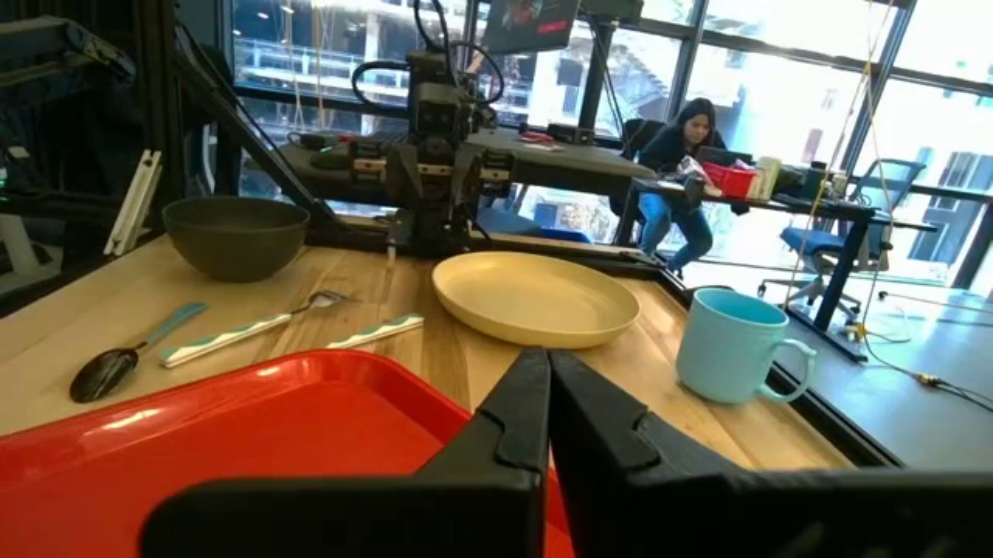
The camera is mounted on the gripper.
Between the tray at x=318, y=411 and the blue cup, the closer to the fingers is the tray.
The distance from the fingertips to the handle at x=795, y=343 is 16.2 inches.
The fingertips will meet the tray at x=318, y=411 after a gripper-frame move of 5.9 inches to the left, 6.5 inches down and 8.6 inches forward.
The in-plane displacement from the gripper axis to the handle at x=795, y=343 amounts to 9.5 inches to the right and 5.9 inches down.
